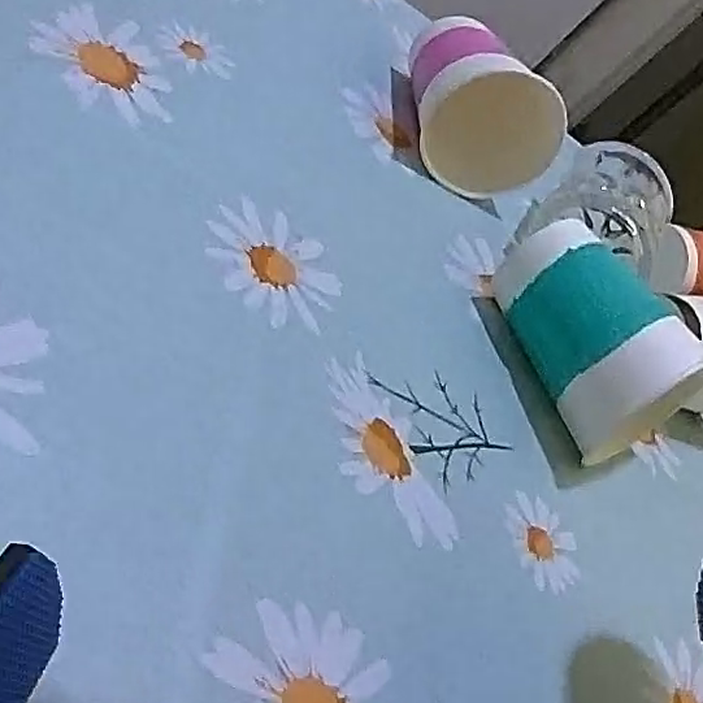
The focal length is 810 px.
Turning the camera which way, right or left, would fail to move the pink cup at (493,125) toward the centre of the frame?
left
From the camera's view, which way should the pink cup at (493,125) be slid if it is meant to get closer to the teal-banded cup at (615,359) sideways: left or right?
right
